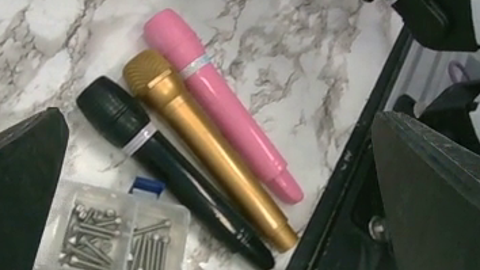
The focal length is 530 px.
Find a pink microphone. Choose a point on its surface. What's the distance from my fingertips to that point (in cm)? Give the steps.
Where the fingertips would meet: at (222, 126), depth ~ 14.9 cm
Pink microphone: at (170, 35), depth ~ 52.7 cm
Ahead = object depth - fingertip depth = 52.7 - 14.9 = 37.8 cm
Right of the fingertips ~ -6.8 cm
Down from the fingertips ~ -4.2 cm
Straight-line distance = sqrt(ahead**2 + right**2 + down**2) = sqrt(37.8**2 + (-6.8)**2 + (-4.2)**2) = 38.6 cm
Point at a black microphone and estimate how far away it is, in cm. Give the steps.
Location: (115, 114)
Edges: (88, 86), (270, 269)
Size in pixels = sqrt((270 - 88)**2 + (269 - 86)**2) = 258 px
Real size ~ 23.4 cm
Depth = focal length * real size / size in pixels = 530 * 23.4 / 258 = 48.1 cm
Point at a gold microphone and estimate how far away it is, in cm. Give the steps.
Location: (152, 79)
Edges: (134, 59), (298, 238)
Size in pixels = sqrt((298 - 134)**2 + (238 - 59)**2) = 243 px
Real size ~ 23.2 cm
Depth = focal length * real size / size in pixels = 530 * 23.2 / 243 = 50.6 cm
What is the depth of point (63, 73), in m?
0.500
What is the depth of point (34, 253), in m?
0.127
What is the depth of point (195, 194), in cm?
47.7
